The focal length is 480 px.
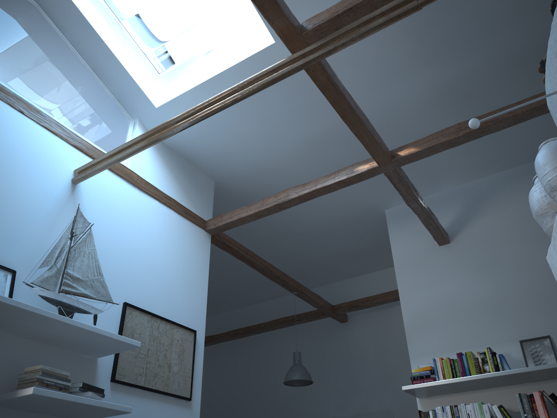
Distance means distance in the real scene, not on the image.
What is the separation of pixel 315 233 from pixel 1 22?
14.8 feet

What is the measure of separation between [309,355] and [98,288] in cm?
514

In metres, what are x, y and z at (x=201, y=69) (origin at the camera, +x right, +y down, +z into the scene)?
(-0.76, -1.37, 4.74)

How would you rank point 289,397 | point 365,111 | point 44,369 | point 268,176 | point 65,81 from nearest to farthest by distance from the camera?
1. point 44,369
2. point 65,81
3. point 365,111
4. point 268,176
5. point 289,397

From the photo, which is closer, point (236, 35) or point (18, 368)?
point (18, 368)

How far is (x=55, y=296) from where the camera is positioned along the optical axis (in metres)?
3.26

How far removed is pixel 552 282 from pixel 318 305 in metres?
3.29

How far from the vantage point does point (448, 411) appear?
4621 millimetres

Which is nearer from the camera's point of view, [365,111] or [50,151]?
[50,151]

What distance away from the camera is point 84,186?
4.11 m

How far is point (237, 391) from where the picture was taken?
8.52 meters

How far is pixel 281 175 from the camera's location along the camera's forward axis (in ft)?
19.0

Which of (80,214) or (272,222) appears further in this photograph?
(272,222)

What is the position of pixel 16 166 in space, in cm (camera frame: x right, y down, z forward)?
(-196, -32, 361)

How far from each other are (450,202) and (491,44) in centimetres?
224

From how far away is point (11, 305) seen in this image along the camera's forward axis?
277 centimetres

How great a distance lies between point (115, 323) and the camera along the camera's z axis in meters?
3.94

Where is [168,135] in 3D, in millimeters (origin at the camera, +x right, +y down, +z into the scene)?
(-804, -541, 3538)

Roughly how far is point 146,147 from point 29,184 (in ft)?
3.07

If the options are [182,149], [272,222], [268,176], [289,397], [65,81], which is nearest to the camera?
[65,81]

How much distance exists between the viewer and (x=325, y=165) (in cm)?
565

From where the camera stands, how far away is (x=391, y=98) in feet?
15.6

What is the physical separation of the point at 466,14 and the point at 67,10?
3506 millimetres
